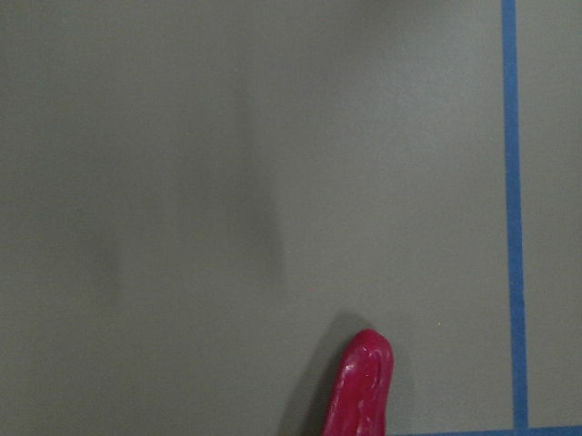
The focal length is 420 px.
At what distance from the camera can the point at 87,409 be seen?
0.741 ft

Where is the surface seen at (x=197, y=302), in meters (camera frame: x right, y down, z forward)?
(-0.052, 0.046, 0.236)

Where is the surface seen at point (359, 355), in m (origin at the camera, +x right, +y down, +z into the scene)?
(0.037, 0.073, 0.225)

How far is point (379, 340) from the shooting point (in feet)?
0.763

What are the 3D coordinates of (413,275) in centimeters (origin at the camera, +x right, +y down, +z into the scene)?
(7.3, 3.3, 25.1)

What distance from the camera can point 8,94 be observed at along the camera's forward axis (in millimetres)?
232

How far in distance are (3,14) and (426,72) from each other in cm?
24.8

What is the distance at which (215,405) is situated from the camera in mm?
233

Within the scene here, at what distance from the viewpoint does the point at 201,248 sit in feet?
0.783

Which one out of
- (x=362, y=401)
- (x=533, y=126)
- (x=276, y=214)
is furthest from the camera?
(x=533, y=126)

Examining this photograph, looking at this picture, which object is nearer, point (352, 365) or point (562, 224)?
point (352, 365)

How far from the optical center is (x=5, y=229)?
227 millimetres

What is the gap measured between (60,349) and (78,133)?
0.118 m

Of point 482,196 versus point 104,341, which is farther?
point 482,196

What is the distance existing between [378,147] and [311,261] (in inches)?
3.13

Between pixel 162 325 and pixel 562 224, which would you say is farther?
pixel 562 224

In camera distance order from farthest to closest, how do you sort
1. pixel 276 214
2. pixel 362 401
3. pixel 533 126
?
pixel 533 126
pixel 276 214
pixel 362 401

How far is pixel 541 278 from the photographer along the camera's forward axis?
0.854 feet

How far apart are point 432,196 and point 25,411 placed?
257mm

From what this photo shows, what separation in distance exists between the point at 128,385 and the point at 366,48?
238mm

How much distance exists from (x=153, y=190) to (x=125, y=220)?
2.3 cm

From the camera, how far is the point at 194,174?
24.1cm

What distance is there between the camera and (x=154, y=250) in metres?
0.236
